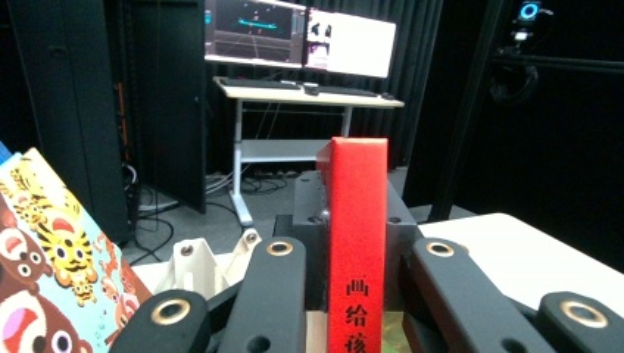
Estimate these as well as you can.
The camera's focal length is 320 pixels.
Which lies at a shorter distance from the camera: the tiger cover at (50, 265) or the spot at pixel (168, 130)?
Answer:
The tiger cover at (50, 265) is nearer the lens.
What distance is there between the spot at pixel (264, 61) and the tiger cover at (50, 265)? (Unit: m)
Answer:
1.94 m or so.
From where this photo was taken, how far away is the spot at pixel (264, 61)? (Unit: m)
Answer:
That's 1.93 m.
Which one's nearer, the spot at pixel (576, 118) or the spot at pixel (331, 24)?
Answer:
The spot at pixel (576, 118) is closer.
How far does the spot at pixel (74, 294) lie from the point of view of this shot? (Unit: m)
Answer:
The spot at pixel (74, 294) sits about 0.16 m away.
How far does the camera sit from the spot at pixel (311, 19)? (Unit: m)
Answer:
1.93 m or so.
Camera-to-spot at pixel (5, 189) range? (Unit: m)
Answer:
0.15 m, roughly.
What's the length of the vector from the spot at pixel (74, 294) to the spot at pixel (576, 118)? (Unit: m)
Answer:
1.74 m or so.
